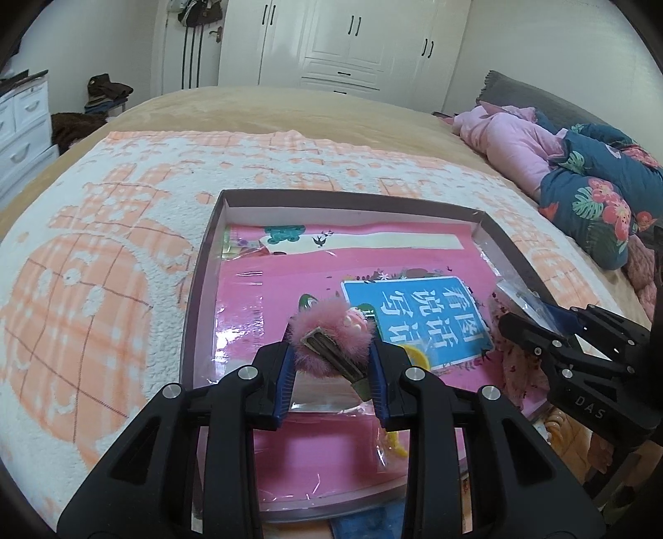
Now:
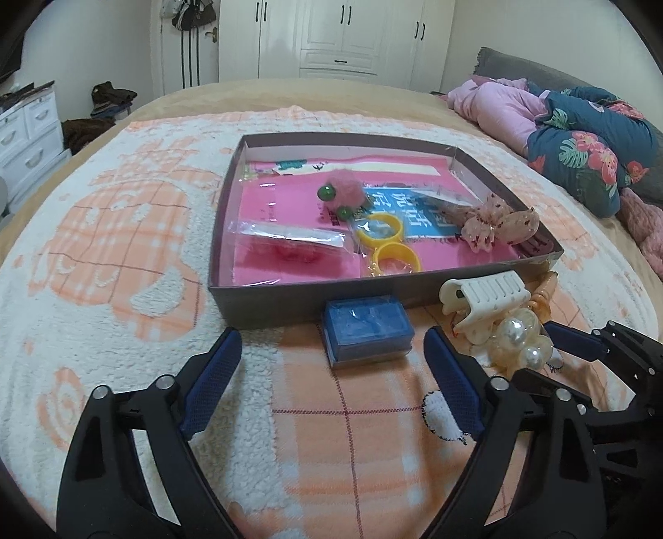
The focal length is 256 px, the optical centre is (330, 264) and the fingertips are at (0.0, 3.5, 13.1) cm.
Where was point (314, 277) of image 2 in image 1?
[312, 440]
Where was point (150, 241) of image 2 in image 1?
[104, 356]
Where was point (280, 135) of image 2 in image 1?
[272, 192]
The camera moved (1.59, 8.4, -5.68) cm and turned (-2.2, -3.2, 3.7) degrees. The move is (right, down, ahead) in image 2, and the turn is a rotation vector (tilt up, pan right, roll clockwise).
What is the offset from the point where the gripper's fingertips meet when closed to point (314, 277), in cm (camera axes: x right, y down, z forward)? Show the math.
Match in image 1: (312, 440)
Lens distortion: too large to triangulate
Estimated depth ≈ 17.1 cm
Right of the camera = (x - centre x) · depth / focal length = (314 - 330) · 17.1 / 256 = -1.1 cm
Down from the camera = (y - centre y) · depth / focal length = (277 - 264) · 17.1 / 256 = 0.9 cm
Offset = (right, down, depth) - fingertips = (-1.1, 0.9, 17.1) - (0.0, 3.5, 13.1) = (-1.1, -2.6, 4.0) cm
Would closing now pinch that exact spot? no
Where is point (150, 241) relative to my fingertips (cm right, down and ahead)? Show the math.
Match in image 1: (104, 356)
Lens distortion: too large to triangulate
Estimated depth ≈ 17.5 cm
Right of the camera ≈ -15.1 cm
Down from the camera ≈ -1.9 cm
Offset = (right, down, depth) - fingertips = (-15.1, -1.9, 17.5) - (0.0, 3.5, 13.1) = (-15.1, -5.4, 4.4) cm
Would closing now pinch that exact spot? no
